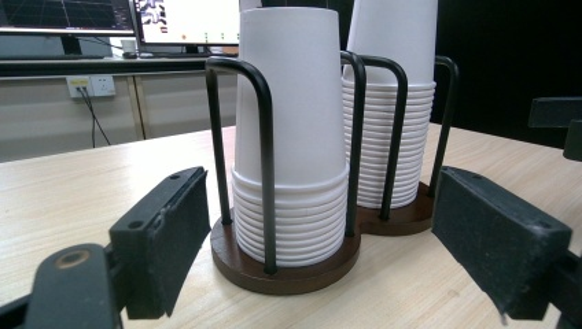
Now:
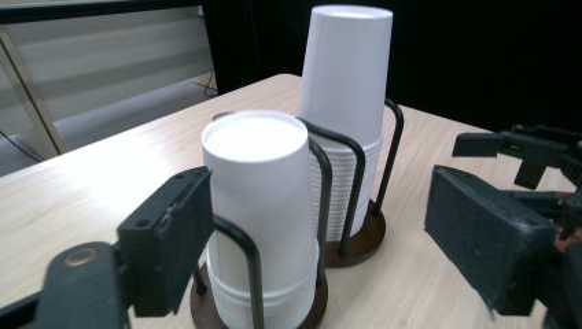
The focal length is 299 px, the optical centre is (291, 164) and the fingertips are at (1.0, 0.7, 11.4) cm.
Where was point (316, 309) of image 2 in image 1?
[343, 252]
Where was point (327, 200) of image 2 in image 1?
[360, 117]
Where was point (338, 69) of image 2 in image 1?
out of view
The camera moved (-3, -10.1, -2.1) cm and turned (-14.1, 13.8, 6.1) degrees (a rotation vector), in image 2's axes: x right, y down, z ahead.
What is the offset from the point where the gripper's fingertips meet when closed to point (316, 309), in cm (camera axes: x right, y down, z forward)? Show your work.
In image 1: (343, 252)
Lens distortion: small
Without the rotation = (343, 252) rotated by (14.1, -13.8, -6.1) degrees = (274, 173)
Disparity in y = 173 - 309 = -136 px
Pixels from centre = 173 - 164 = 9 px
Depth = (focal length * move down - pixels from centre * move ahead) / disparity = (299 * (-10.1) - 9 * (-2.1)) / (-136) = (-3019.9 - (-18.9)) / (-136) = -3001 / (-136) = 22.1 cm
Right of the camera = (x - centre x) * depth / focal length = (316 - 291) * 22.1 / 299 = 1.8 cm
Down from the camera = (y - centre y) * depth / focal length = (309 - 164) * 22.1 / 299 = 10.7 cm
From the fingertips = (right, down, depth) - fingertips = (1.8, 10.7, 22.1) - (1.0, 0.7, 11.4) = (0.8, 10.0, 10.7) cm
Is that point where the fingertips would close? no
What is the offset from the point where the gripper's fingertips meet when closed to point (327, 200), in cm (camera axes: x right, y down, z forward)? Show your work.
In image 1: (360, 117)
Lens distortion: small
Without the rotation = (360, 117) rotated by (14.1, -13.8, -6.1) degrees = (279, 35)
Disparity in y = 35 - 200 = -165 px
Pixels from centre = 35 - 164 = -129 px
Depth = (focal length * move down - pixels from centre * move ahead) / disparity = (299 * (-10.1) - (-129) * (-2.1)) / (-165) = (-3019.9 - 270.9) / (-165) = -3290.8 / (-165) = 19.9 cm
Right of the camera = (x - centre x) * depth / focal length = (327 - 291) * 19.9 / 299 = 2.4 cm
Down from the camera = (y - centre y) * depth / focal length = (200 - 164) * 19.9 / 299 = 2.4 cm
From the fingertips = (right, down, depth) - fingertips = (2.4, 2.4, 19.9) - (1.0, 0.7, 11.4) = (1.4, 1.7, 8.5) cm
Is that point where the fingertips would close? no
